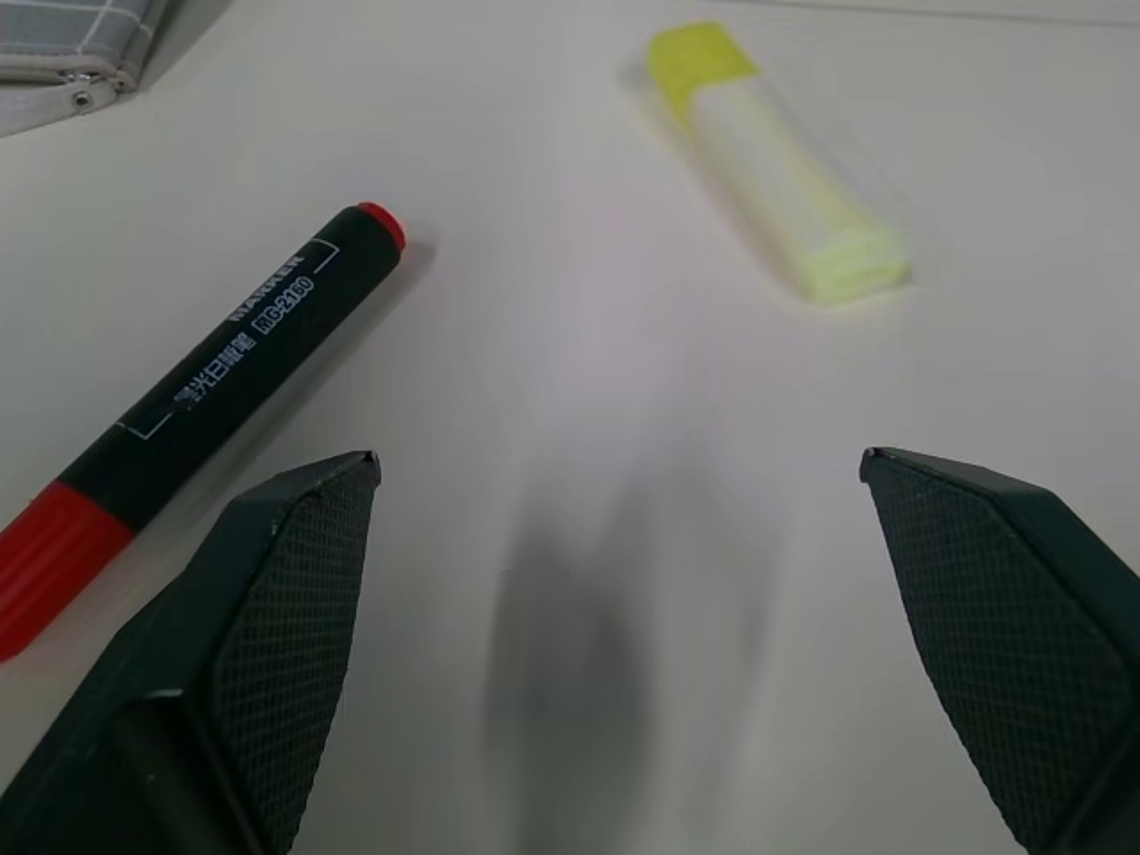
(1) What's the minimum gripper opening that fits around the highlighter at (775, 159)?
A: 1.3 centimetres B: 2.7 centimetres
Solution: B: 2.7 centimetres
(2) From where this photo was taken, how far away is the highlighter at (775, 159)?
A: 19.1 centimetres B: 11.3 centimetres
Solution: A: 19.1 centimetres
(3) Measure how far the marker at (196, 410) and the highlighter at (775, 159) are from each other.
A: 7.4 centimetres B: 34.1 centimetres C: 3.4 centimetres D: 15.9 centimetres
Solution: D: 15.9 centimetres
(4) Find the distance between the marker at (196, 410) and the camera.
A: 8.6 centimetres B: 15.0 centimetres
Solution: B: 15.0 centimetres
